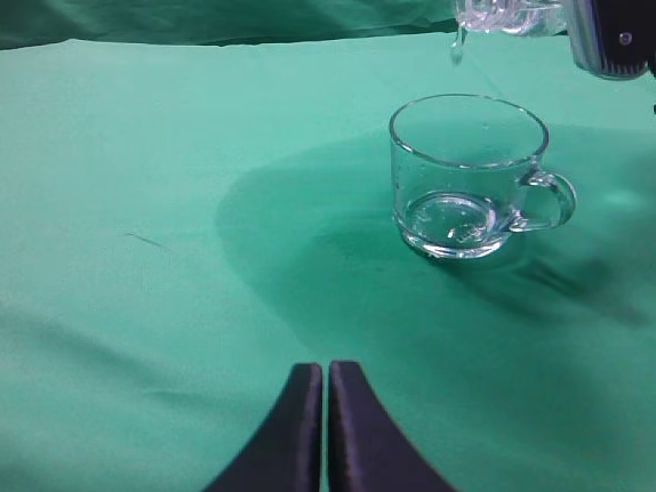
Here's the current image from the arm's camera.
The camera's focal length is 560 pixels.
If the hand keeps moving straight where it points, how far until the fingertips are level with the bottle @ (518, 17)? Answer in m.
About 0.222 metres.

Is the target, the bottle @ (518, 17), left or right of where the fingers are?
Right.

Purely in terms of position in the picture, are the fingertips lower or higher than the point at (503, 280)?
Lower.

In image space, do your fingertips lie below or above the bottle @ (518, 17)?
Below.

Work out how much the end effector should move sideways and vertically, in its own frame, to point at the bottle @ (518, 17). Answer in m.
Right by 0.101 metres and up by 0.086 metres.

